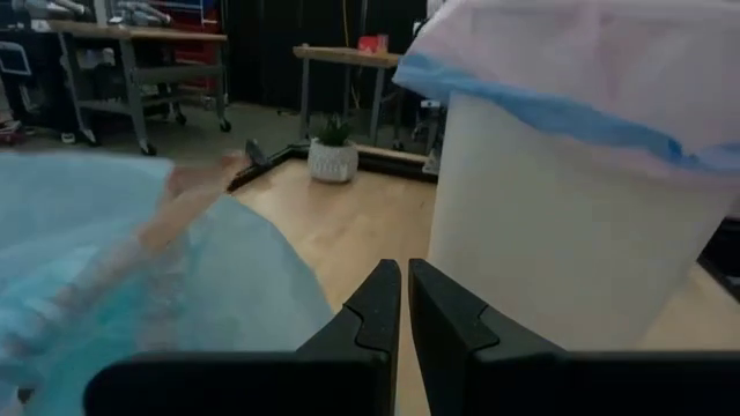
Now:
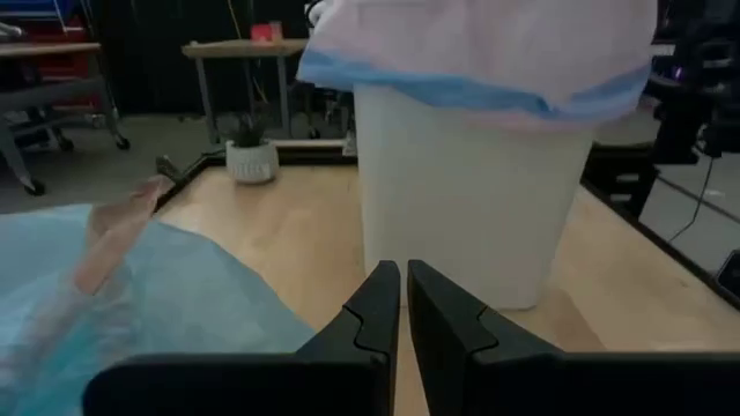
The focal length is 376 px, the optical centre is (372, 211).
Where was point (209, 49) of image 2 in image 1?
[318, 52]
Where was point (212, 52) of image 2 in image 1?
[319, 55]
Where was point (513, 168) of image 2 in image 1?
[620, 217]
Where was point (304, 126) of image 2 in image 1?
[390, 137]
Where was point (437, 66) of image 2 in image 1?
[551, 86]
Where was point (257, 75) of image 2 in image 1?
[356, 84]
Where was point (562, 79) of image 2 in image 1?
[709, 122]
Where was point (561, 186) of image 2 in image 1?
[677, 251]
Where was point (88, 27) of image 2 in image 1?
[221, 21]
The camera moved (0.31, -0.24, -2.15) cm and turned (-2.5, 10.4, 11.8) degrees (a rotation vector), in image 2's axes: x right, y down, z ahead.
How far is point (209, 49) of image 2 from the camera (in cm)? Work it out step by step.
In image 1: (318, 52)
Lens distortion: small
With the camera's turn undone = (318, 52) rotated by (2.5, -10.4, -11.8) degrees = (208, 46)
Parallax in y = 46 - 49 = -3 px, too small to triangulate
Depth by eye ≈ 281.8 cm
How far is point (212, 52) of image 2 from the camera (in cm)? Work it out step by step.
In image 1: (319, 55)
Lens distortion: small
With the camera's turn undone = (319, 55) rotated by (2.5, -10.4, -11.8) degrees = (210, 49)
Parallax in y = 49 - 52 = -3 px, too small to triangulate
Depth by eye ≈ 282.7 cm
